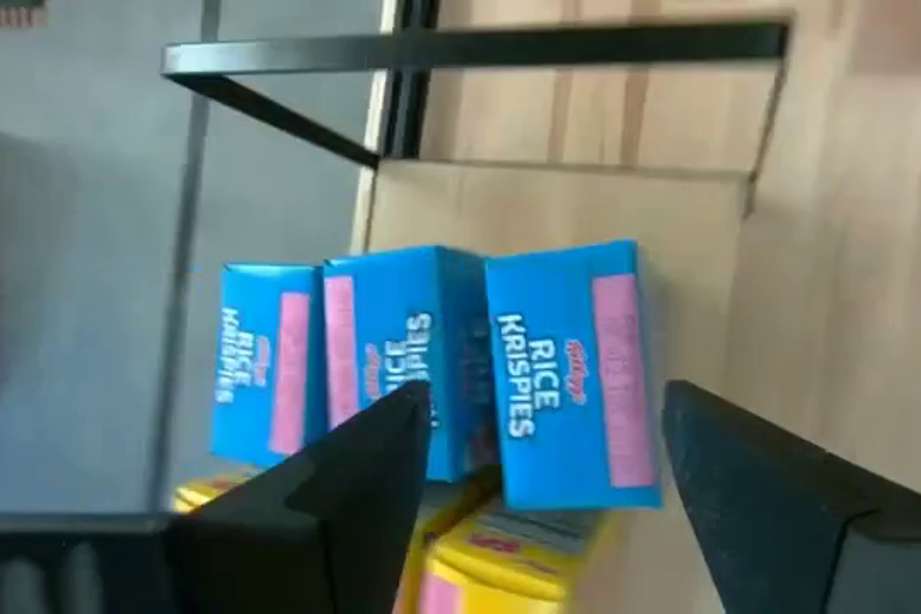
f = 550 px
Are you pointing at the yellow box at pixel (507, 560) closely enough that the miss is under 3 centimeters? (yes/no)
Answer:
No
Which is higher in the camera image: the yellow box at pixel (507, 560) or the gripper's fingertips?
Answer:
The gripper's fingertips
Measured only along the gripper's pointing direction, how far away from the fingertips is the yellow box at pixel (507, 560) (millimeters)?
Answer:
~25 millimeters
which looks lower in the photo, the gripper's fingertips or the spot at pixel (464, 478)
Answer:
The spot at pixel (464, 478)
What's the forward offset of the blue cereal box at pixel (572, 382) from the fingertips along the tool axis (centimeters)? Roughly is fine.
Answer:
~3 centimeters
